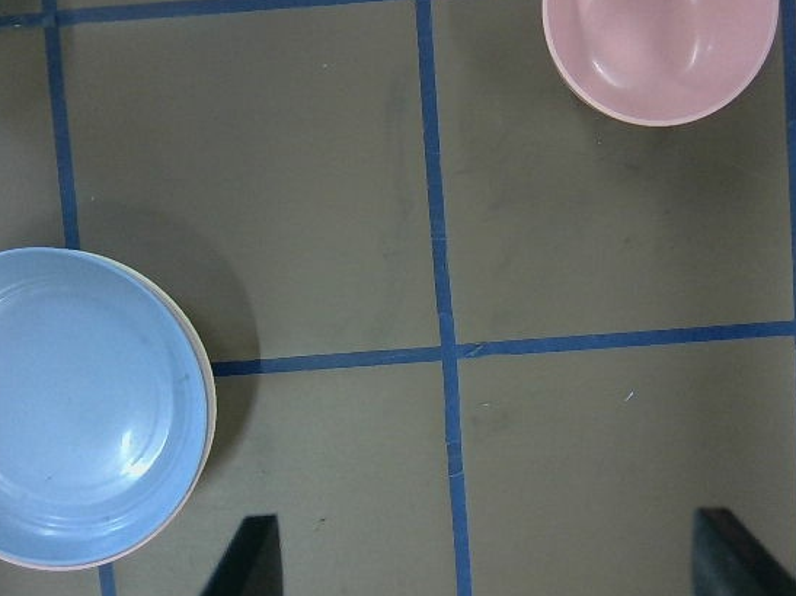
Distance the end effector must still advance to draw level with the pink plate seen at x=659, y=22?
291 mm
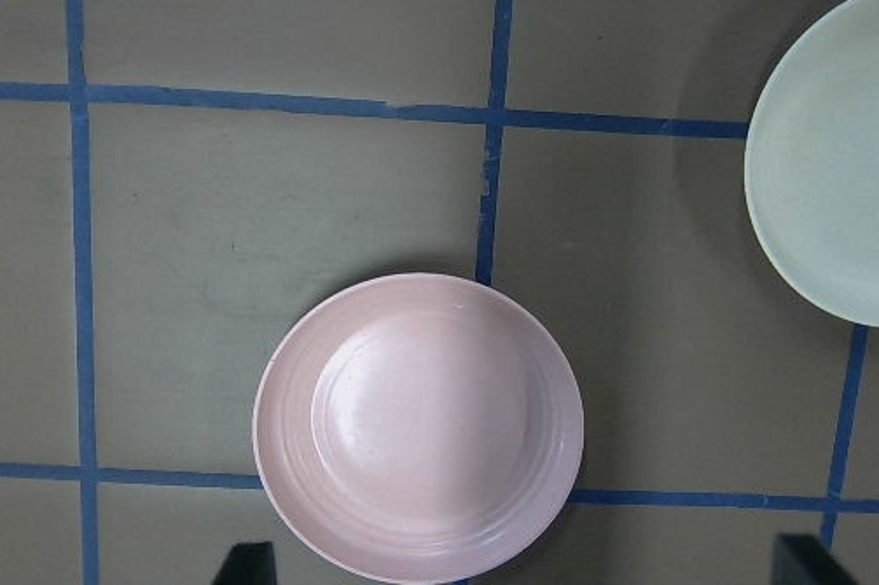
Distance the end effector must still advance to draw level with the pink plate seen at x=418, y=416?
351 mm
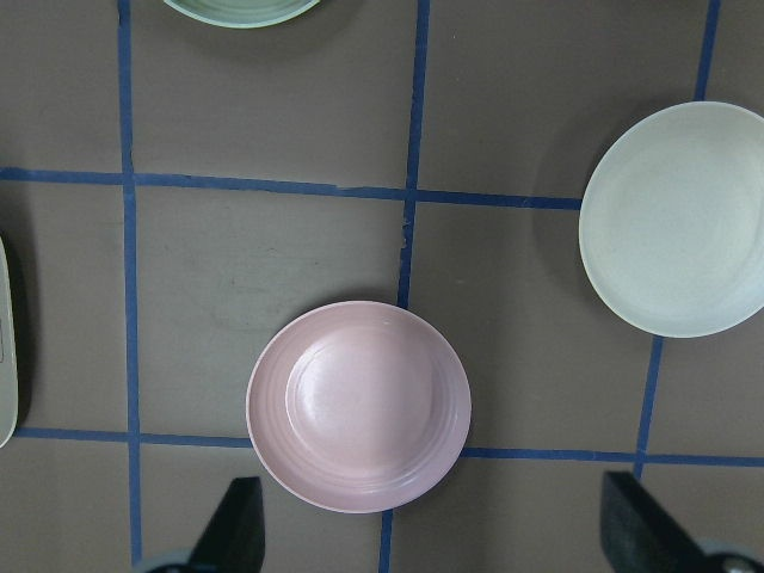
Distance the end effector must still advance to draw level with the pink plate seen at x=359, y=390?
353 mm
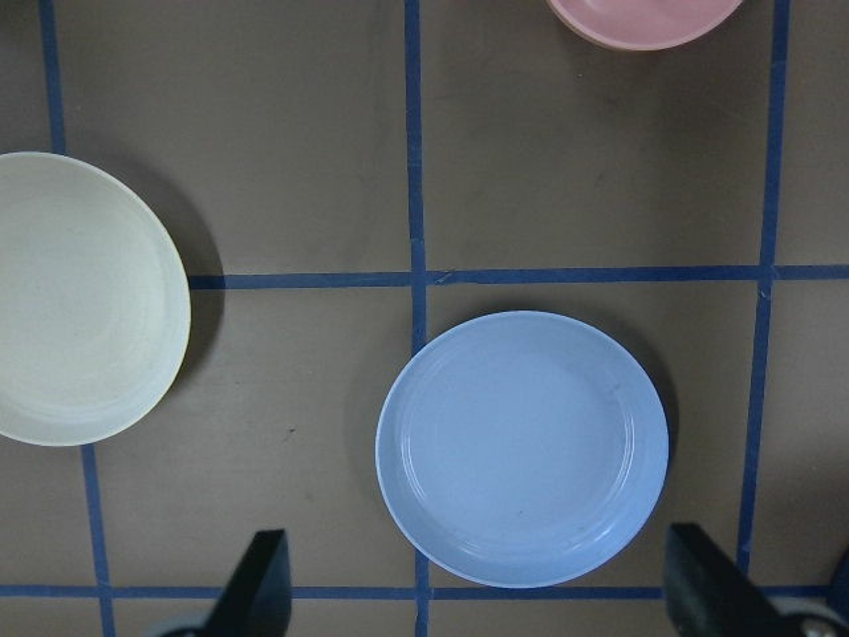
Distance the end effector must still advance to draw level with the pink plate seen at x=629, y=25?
242 mm
